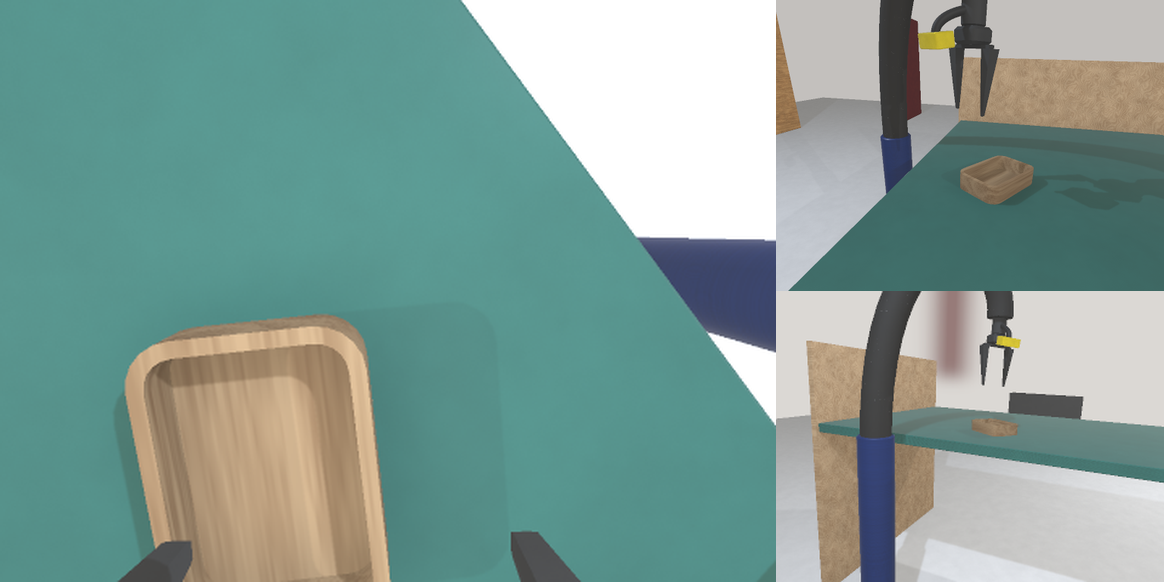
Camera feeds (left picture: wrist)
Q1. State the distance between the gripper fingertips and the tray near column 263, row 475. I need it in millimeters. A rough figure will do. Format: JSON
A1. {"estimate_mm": 161}

